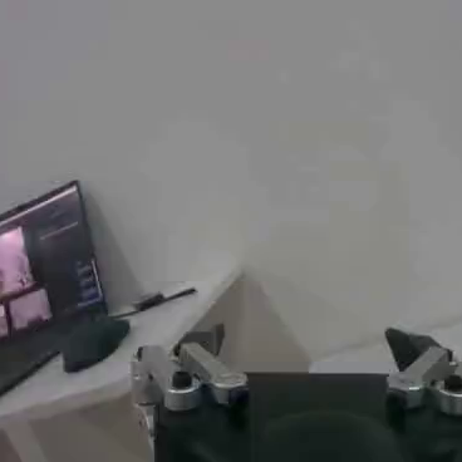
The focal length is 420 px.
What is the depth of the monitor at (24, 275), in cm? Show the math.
Real span ~ 24.2 cm
Opposite edges: (5, 213), (41, 326)
Span in the image = sqrt((41 - 5)**2 + (326 - 213)**2) = 119 px
Depth = focal length * real span / span in the image = 420 * 24.2 / 119 = 85.4 cm
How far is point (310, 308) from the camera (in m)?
0.721
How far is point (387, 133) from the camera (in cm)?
62.8
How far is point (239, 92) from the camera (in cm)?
67.0
